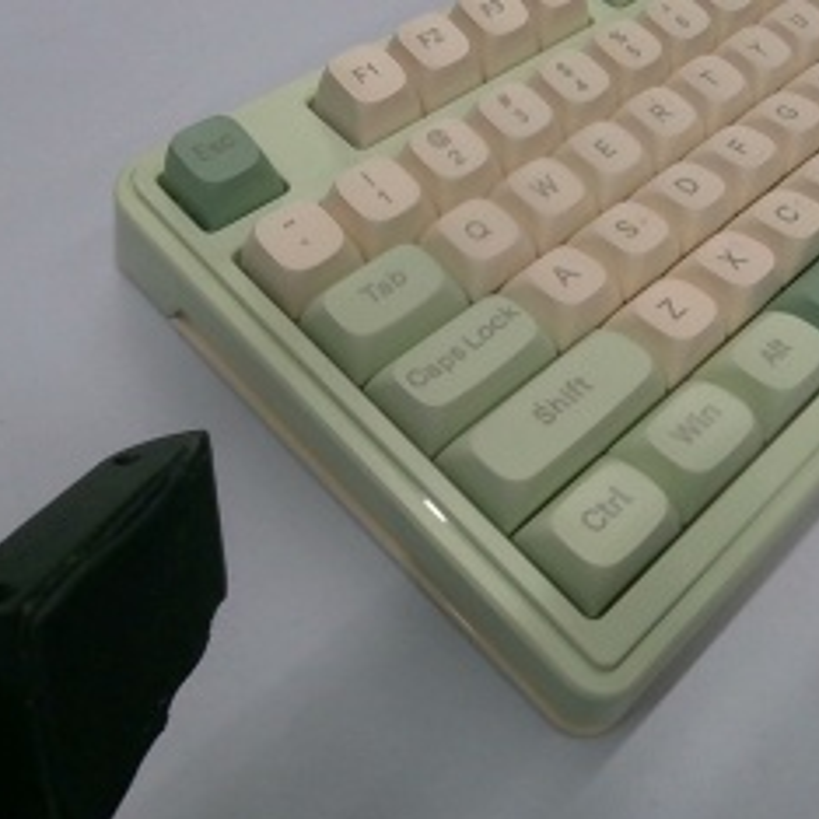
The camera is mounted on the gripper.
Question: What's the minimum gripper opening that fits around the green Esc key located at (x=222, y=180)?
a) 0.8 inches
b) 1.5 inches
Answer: a

